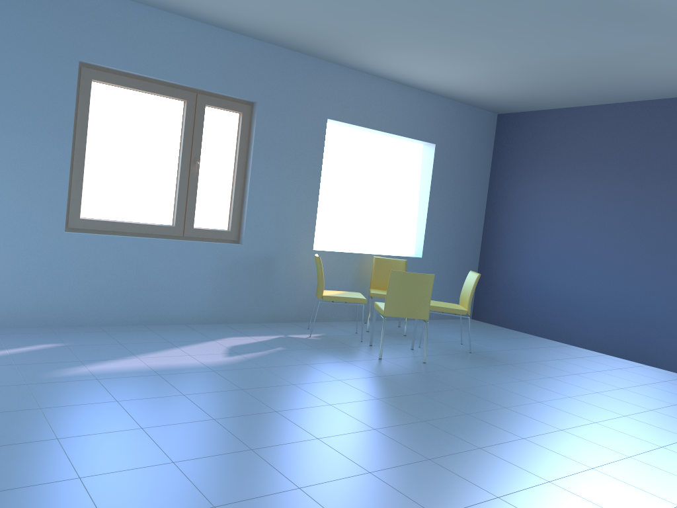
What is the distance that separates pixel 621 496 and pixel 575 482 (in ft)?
0.61

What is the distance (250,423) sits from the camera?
2.87 meters

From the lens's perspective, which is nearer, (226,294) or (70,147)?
(70,147)

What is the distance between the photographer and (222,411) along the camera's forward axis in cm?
299

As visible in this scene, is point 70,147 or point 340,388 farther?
point 70,147

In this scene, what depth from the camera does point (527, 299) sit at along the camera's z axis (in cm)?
658

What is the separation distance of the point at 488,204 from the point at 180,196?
3.82 metres

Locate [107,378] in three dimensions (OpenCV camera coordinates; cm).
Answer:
(-131, 70, 331)

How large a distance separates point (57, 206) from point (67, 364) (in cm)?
137

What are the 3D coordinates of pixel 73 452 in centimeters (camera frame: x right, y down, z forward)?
(-106, 79, 234)

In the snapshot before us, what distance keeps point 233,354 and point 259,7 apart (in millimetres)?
2516

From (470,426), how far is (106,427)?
185 cm

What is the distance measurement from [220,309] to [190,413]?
229 cm

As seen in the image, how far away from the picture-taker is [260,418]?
9.70 feet

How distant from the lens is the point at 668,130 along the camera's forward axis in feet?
17.9

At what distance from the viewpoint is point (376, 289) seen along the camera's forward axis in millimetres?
5969

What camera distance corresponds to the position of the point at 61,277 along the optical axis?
4.37 metres

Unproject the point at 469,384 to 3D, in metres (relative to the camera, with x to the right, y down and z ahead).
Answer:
(0.91, 0.91, 4.07)

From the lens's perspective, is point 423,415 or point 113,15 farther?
point 113,15

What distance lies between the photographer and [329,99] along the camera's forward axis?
5594 millimetres

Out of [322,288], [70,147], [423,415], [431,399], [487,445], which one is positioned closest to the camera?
[487,445]

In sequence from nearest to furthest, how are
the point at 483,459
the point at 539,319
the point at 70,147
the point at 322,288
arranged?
1. the point at 483,459
2. the point at 70,147
3. the point at 322,288
4. the point at 539,319

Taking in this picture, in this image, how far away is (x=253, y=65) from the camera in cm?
509
